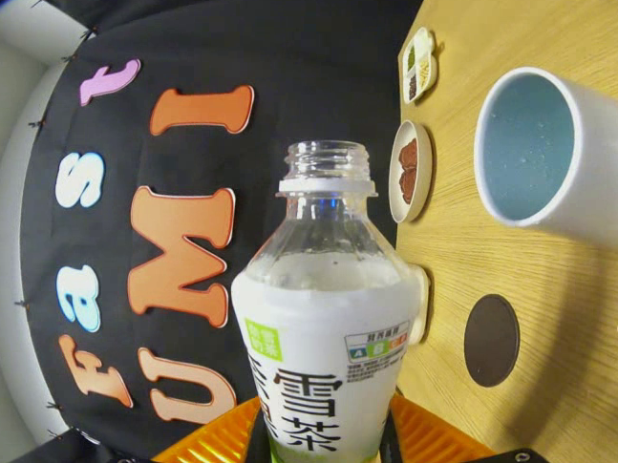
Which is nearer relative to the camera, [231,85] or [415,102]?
[415,102]

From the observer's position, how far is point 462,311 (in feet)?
0.949

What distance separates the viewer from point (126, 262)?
0.699 metres

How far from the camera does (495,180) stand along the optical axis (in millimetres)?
114

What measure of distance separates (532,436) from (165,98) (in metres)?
0.988

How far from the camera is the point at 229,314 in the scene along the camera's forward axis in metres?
0.659

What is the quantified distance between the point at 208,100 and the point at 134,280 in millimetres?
543

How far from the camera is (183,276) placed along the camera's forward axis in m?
0.668

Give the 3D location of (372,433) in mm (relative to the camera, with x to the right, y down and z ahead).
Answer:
(22, 83, 88)

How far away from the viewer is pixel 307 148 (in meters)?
0.092

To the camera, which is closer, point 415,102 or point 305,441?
point 305,441

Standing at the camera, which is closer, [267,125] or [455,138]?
[455,138]

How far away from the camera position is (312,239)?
0.087 m

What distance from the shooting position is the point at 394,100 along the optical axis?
66.5 cm

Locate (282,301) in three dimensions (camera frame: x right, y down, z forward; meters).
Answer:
(-0.007, 0.019, 0.075)

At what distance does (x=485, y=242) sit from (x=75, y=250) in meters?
0.960

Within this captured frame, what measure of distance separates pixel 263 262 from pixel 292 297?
0.018 meters

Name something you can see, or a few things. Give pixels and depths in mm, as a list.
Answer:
- dark round coaster [490, 342]: 220 mm
- bottle [325, 340]: 73 mm
- white cup [578, 159]: 64 mm
